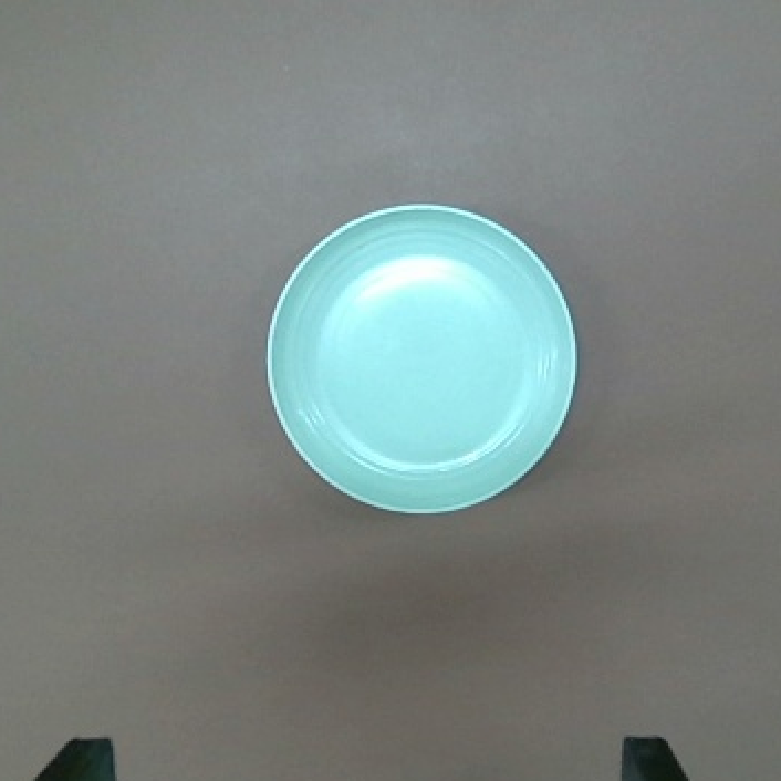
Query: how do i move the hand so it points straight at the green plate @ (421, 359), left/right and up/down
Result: right 0.3 inches / up 2.9 inches
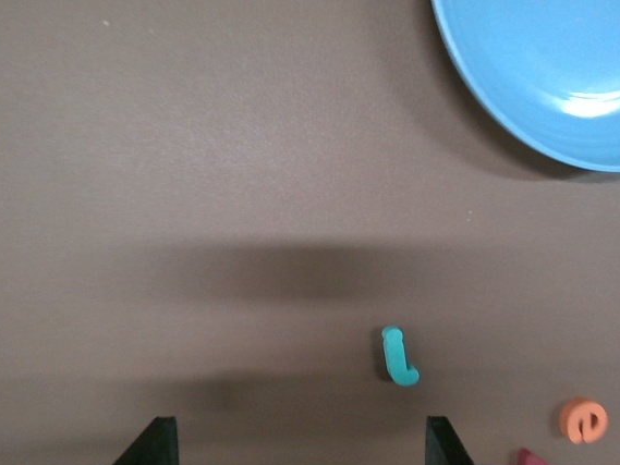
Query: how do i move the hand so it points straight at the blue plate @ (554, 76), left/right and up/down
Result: right 5.0 inches / up 6.1 inches
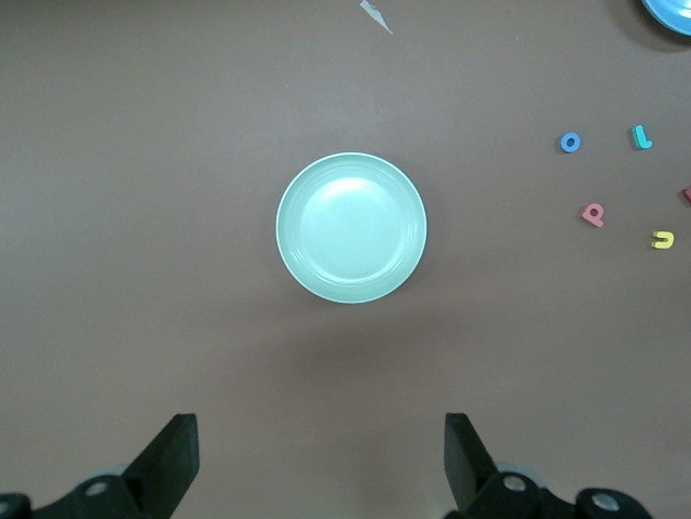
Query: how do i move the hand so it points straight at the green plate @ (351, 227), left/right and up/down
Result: right 0.5 inches / up 3.0 inches
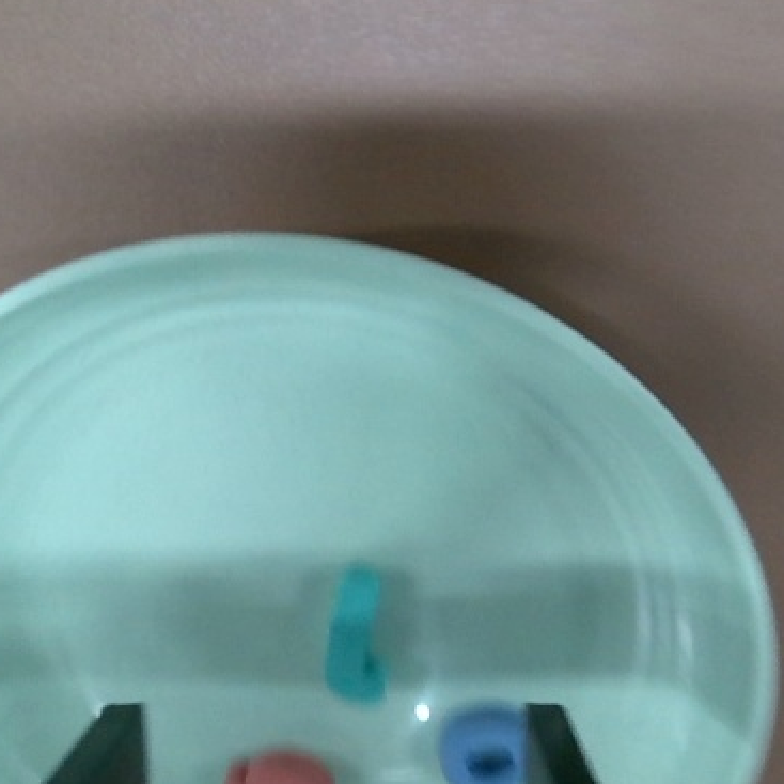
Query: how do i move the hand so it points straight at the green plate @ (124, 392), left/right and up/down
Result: left 1.7 inches / up 2.7 inches
